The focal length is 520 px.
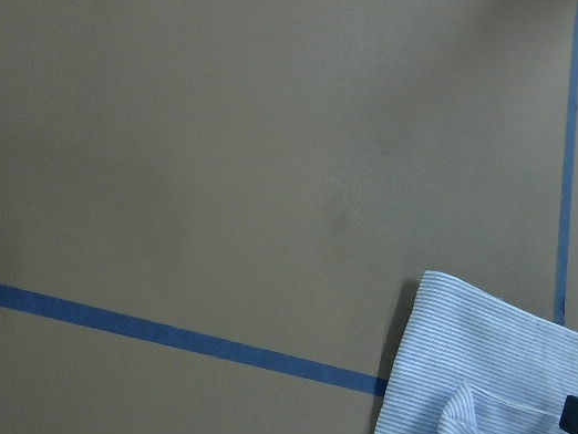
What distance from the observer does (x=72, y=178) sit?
25.6 cm

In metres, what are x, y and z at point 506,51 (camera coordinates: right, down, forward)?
(0.160, -0.122, 0.388)

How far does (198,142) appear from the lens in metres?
0.284

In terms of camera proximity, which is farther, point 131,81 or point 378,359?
point 378,359

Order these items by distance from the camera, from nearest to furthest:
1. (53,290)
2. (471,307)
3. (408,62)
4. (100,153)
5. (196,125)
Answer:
(53,290) < (100,153) < (196,125) < (471,307) < (408,62)

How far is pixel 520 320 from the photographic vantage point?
12.90 inches

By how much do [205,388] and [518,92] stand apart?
0.992ft

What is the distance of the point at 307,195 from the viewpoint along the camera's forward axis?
0.302m

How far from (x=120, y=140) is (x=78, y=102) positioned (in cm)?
2.8

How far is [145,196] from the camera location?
0.876ft

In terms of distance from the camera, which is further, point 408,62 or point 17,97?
point 408,62

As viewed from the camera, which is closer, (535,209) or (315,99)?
(315,99)

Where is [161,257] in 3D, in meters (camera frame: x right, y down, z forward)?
(-0.066, 0.021, 0.263)

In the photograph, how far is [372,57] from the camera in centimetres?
34.2

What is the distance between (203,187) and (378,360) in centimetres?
14.1

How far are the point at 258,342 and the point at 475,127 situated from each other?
21.3cm

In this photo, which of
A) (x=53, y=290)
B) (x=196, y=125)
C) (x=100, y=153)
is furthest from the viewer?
(x=196, y=125)

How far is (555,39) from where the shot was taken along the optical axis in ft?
1.346

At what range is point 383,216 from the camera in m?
0.319

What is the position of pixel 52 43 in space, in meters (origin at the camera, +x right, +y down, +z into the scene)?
(-0.123, -0.090, 0.266)

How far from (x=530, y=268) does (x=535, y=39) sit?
0.587 feet

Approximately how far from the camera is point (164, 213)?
26.9 cm

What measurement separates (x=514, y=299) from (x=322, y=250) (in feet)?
0.469
